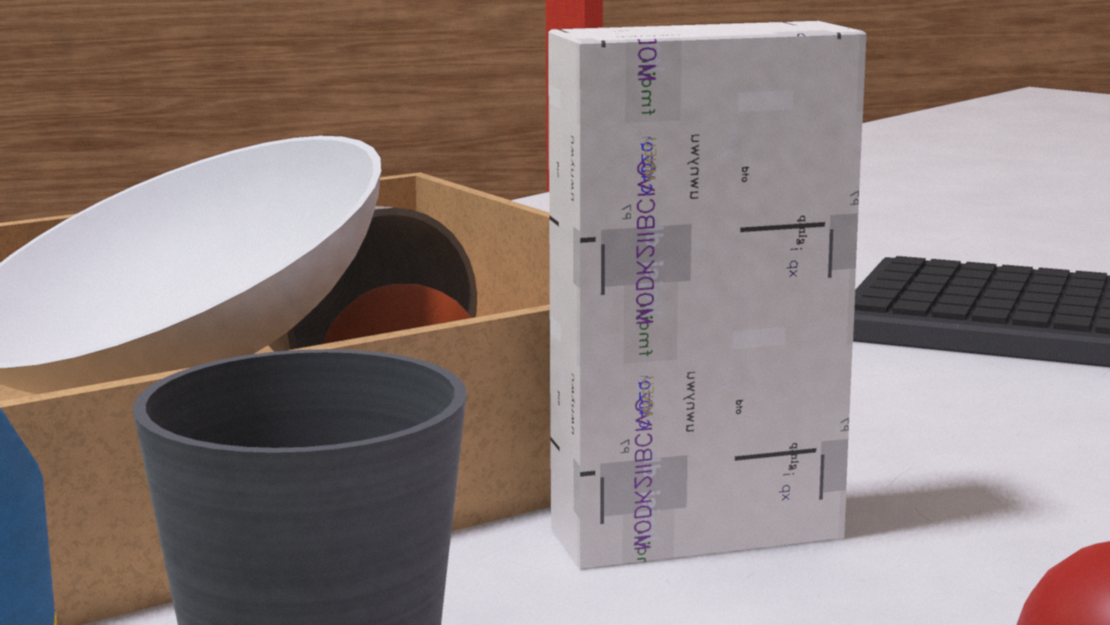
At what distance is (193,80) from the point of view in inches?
134.18

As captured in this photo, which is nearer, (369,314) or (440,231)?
(369,314)

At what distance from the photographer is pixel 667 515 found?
0.57 m

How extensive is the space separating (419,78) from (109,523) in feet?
9.94

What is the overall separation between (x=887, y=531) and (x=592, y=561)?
0.11m

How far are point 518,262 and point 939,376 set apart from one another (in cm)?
20.0

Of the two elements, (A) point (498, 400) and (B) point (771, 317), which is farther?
(A) point (498, 400)

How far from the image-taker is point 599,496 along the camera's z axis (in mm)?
561

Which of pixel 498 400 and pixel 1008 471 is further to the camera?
pixel 1008 471

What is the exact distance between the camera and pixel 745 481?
0.57 m

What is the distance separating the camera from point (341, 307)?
78.8cm

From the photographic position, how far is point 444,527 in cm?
42.2

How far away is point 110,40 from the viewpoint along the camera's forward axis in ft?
11.01

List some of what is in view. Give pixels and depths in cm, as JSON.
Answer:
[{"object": "box", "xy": [702, 285], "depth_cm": 55.2}]

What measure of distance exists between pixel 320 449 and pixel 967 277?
56.8cm

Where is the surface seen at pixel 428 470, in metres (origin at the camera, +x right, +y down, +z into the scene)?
(-0.030, 0.038, 0.406)

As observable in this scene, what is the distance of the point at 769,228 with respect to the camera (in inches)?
21.78

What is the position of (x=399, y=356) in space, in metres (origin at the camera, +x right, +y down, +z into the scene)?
(-0.042, 0.012, 0.457)
